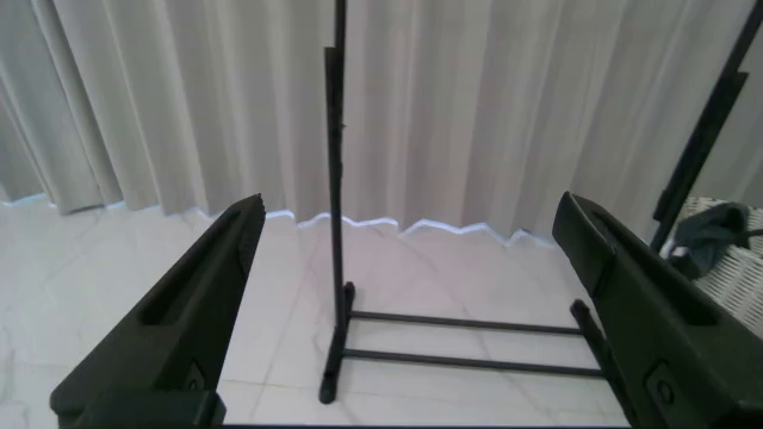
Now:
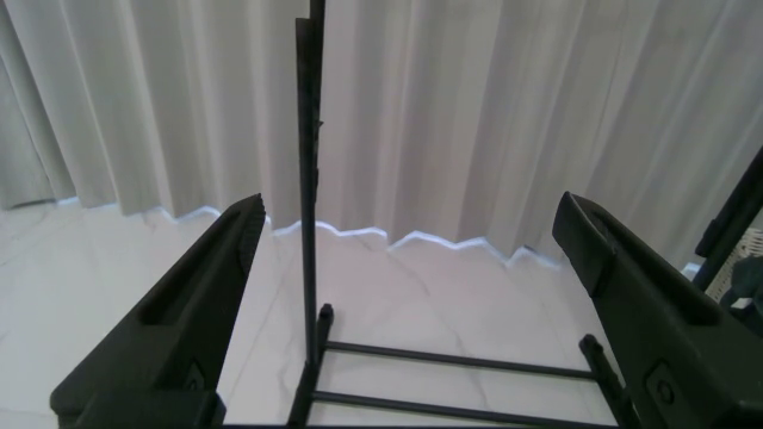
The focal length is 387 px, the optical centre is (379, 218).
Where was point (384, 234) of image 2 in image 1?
[395, 223]
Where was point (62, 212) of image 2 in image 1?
[111, 215]
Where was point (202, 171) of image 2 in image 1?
[232, 173]
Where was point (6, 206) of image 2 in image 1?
[64, 212]
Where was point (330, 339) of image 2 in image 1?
[354, 309]
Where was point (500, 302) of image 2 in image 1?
[500, 276]
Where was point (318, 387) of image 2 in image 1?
[347, 347]
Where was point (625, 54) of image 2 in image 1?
[599, 54]
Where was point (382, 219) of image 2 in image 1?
[393, 210]
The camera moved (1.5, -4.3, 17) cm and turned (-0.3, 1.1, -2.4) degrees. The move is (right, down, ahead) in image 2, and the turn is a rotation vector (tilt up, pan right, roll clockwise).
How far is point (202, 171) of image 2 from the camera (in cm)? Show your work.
Same point in image 1: (232, 173)
Lens distortion: small
Without the rotation = (232, 173) rotated by (0.3, -1.1, 2.4) degrees = (225, 164)
Parallax in x = 225 − 202 = 23 px
Pixels from centre = 225 − 379 = -154 px
Depth = (focal length × move right − pixels from centre × move ahead) ÷ parallax = (387 × 1.5 − (-154) × 17) ÷ 23 = (580.5 − (-2618)) ÷ 23 = 3198.5 ÷ 23 = 139.1 cm
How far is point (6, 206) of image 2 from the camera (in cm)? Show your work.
Same point in image 1: (64, 212)
Lens distortion: small
Without the rotation = (64, 212) rotated by (0.3, -1.1, 2.4) degrees = (52, 196)
Parallax in x = 52 − 6 = 46 px
Pixels from centre = 52 − 379 = -327 px
Depth = (focal length × move right − pixels from centre × move ahead) ÷ parallax = (387 × 1.5 − (-327) × 17) ÷ 46 = (580.5 − (-5559)) ÷ 46 = 6139.5 ÷ 46 = 133.5 cm
